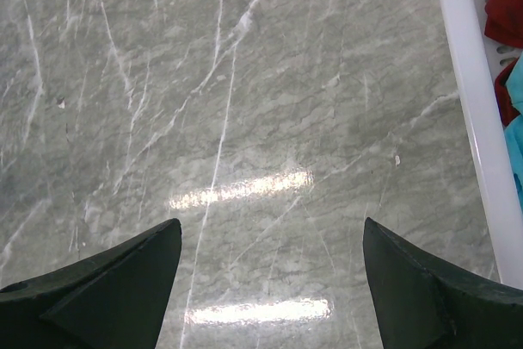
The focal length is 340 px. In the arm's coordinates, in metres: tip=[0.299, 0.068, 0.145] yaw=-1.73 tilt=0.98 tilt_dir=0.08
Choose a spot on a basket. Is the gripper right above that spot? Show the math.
Basket: at (487, 137)
Spot straight below the gripper: (333, 218)
Offset right in the image ≈ 0.092 m
Offset up in the image ≈ 0.041 m
Image right, in the arm's axes = (cos(yaw), sin(yaw)) = (cos(-1.73), sin(-1.73)) = (-0.159, -0.987)
Image up, in the arm's axes = (-sin(yaw), cos(yaw)) = (0.987, -0.159)
Move = offset right × image right + offset up × image up = 0.092 × (-0.159, -0.987) + 0.041 × (0.987, -0.159) = (0.026, -0.097) m
Goal = tip + move = (0.299, 0.068) + (0.026, -0.097) = (0.325, -0.029) m
Length of the move = √(0.026² + (-0.097)²) = 0.100 m
Lined up (within 0.02 m)? 0.100 ≥ 0.02, so no
